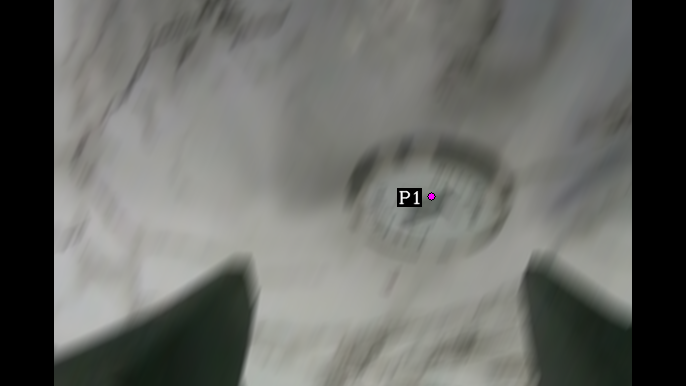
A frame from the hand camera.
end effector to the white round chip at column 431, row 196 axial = 16 millimetres
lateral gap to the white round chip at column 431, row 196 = Right by 11 millimetres
